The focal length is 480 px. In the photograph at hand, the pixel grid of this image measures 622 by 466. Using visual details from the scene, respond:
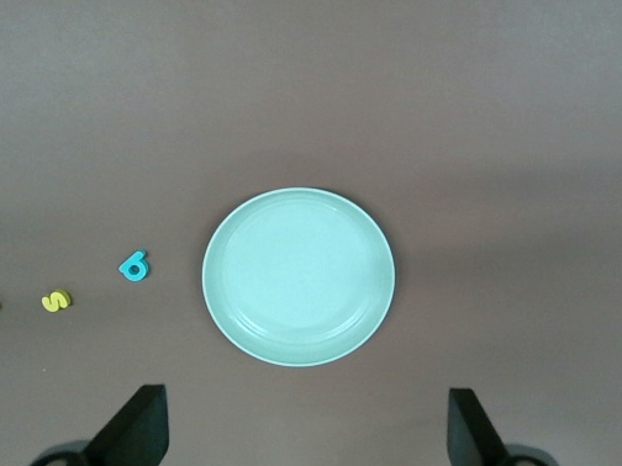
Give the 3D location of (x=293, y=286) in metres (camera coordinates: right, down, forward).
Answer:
(-0.019, 0.058, 0.518)

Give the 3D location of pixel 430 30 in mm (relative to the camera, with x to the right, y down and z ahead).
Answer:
(115, -196, 449)

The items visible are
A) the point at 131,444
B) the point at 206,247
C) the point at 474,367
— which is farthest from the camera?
the point at 474,367

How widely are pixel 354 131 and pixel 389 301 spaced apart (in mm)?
180

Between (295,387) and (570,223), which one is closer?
(570,223)

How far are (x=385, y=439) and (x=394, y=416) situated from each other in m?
0.034

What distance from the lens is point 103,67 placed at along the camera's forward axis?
0.463 metres

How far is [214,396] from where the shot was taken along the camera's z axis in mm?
561

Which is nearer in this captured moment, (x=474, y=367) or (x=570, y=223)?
(x=570, y=223)

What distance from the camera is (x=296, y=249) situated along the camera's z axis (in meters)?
0.508

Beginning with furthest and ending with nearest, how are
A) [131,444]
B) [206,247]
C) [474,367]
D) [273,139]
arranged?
[474,367]
[206,247]
[273,139]
[131,444]

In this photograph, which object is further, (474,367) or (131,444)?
(474,367)

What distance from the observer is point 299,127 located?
476 millimetres

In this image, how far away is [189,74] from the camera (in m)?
0.464

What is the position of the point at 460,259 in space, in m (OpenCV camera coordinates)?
(0.163, 0.029, 0.511)

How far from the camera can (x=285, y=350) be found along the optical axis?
529 millimetres

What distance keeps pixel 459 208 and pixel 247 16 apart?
0.285 metres

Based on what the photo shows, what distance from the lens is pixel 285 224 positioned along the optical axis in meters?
0.500

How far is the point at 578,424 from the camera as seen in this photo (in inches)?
22.28

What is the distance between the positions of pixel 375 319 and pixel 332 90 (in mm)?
242

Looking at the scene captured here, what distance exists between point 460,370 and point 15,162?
20.67 inches

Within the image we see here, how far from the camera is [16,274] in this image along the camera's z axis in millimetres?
522

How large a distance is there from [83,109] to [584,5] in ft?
1.631
